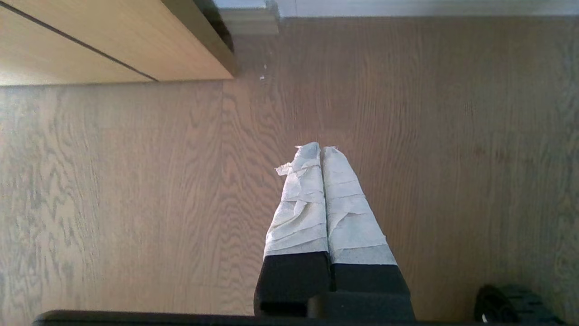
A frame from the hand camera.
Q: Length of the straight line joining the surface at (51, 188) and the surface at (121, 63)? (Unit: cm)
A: They're about 34.6 centimeters apart.
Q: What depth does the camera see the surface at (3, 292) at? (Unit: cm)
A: About 61.7 centimeters from the camera.
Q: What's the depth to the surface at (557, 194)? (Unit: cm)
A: 55.0 centimeters.
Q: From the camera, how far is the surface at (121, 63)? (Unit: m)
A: Roughly 0.459 meters from the viewpoint.
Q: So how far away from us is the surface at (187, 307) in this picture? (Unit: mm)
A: It's about 596 millimeters away.
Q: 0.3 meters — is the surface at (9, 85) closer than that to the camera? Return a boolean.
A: false
